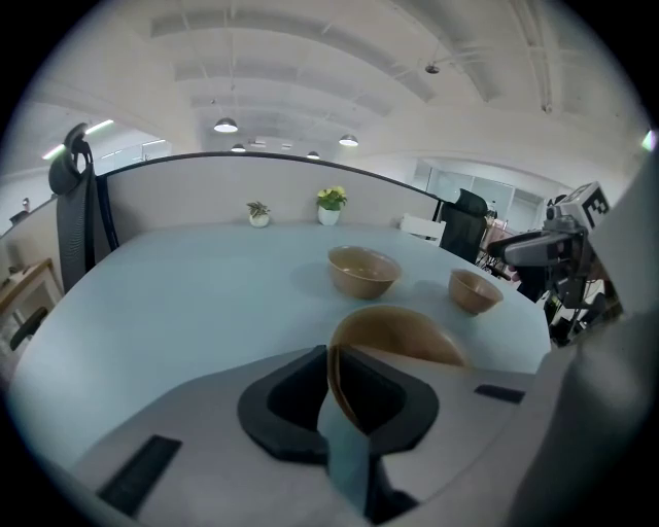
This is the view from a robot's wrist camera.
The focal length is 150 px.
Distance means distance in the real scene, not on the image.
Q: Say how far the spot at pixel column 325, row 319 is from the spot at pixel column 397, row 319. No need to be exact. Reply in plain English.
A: The direct distance between the spot at pixel column 325, row 319 and the spot at pixel column 397, row 319 works out to 9 centimetres.
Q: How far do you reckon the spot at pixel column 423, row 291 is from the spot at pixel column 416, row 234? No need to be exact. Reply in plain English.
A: As the crow flies, the spot at pixel column 423, row 291 to the spot at pixel column 416, row 234 is 74 centimetres.
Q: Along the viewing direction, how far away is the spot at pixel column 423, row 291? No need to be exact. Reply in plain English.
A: From the viewpoint of this photo, the spot at pixel column 423, row 291 is 27 centimetres away.
